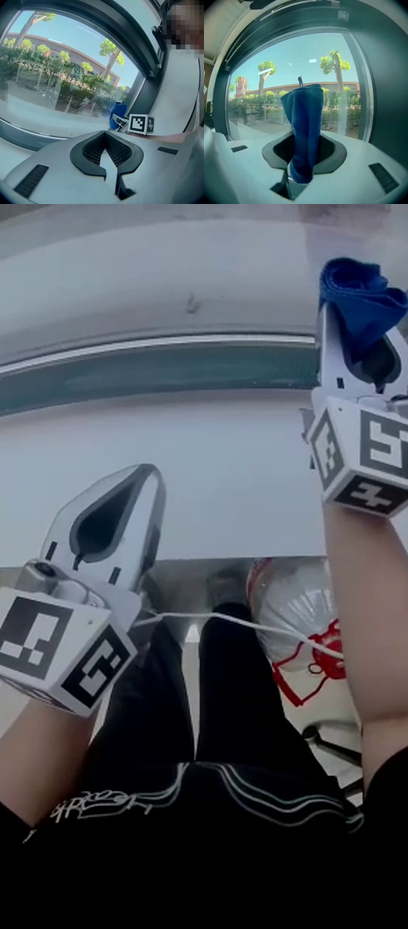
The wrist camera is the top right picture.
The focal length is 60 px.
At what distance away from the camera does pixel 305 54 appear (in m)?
0.183

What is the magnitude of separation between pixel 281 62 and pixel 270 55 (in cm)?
8.9

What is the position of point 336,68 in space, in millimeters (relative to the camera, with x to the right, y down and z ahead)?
(100, -110, 168)

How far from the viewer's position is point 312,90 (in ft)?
0.266

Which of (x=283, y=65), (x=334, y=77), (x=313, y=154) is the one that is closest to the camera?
(x=313, y=154)

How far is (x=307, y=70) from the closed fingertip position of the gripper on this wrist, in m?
0.173

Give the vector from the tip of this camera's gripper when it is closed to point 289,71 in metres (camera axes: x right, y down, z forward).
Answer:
(-0.052, -0.162, 0.091)

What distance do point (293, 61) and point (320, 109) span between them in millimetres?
208

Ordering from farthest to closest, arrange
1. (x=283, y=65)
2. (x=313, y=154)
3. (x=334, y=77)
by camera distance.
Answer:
1. (x=283, y=65)
2. (x=334, y=77)
3. (x=313, y=154)

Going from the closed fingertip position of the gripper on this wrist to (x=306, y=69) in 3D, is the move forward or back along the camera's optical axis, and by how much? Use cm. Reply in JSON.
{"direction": "forward", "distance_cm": 7.7}

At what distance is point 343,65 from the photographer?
6.30 inches

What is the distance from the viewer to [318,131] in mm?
72

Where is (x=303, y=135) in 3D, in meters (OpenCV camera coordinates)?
(-0.003, 0.045, 0.075)

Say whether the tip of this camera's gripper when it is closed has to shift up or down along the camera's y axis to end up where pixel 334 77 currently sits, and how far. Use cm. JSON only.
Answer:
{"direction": "up", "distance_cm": 12.7}

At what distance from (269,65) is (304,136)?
1.029ft

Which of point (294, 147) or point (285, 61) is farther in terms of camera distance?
point (285, 61)

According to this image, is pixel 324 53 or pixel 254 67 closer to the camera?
pixel 324 53

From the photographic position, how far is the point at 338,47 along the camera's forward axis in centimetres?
15.6

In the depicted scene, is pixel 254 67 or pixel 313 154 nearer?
pixel 313 154

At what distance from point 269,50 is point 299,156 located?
0.401 meters

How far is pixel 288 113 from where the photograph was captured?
9.7 centimetres

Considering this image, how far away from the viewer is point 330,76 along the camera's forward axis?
0.170 meters

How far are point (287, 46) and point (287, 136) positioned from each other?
1.032 ft

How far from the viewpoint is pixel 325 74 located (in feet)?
0.566

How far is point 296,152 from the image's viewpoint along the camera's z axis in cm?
7.5

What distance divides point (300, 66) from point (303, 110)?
175mm

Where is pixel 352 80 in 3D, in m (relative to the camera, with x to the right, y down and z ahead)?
(0.138, -0.063, 0.146)
